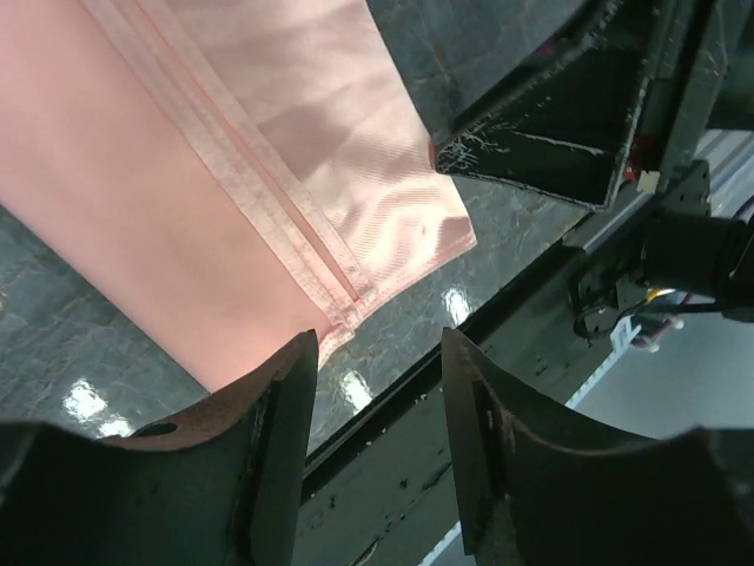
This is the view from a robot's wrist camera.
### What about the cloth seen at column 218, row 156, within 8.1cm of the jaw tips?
no

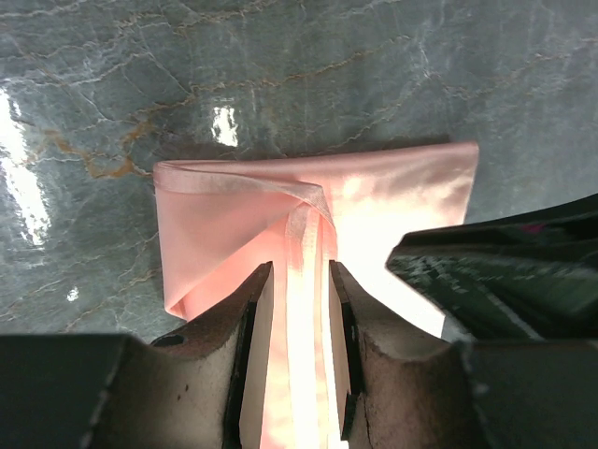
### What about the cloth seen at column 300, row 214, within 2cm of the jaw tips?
no

